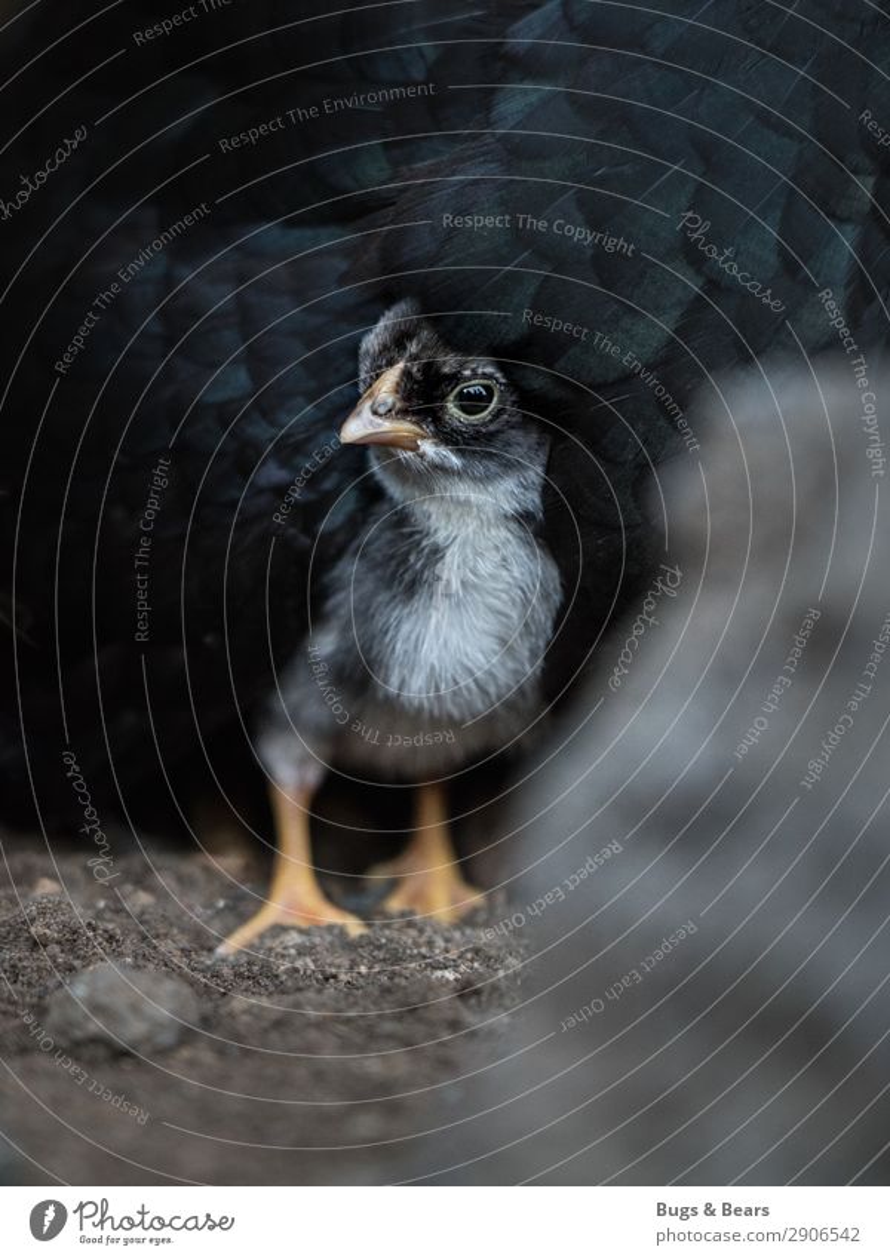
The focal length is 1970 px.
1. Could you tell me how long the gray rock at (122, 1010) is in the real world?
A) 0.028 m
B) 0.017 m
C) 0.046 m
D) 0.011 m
A) 0.028 m
